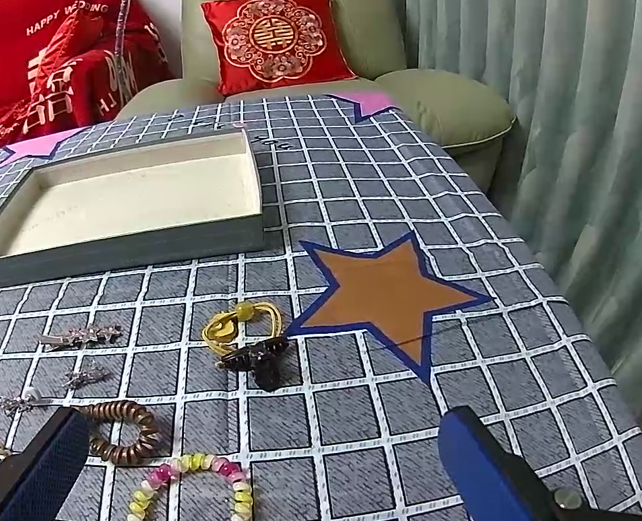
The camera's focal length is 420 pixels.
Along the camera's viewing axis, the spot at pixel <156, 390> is 23.6 cm out.
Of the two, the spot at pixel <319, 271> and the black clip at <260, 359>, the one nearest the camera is the black clip at <260, 359>.
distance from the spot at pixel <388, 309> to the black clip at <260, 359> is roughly 10.4 cm
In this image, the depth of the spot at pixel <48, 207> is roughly 41.4 cm.
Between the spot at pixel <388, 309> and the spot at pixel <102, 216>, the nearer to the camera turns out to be the spot at pixel <388, 309>.
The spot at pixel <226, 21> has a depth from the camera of 112.8 cm.
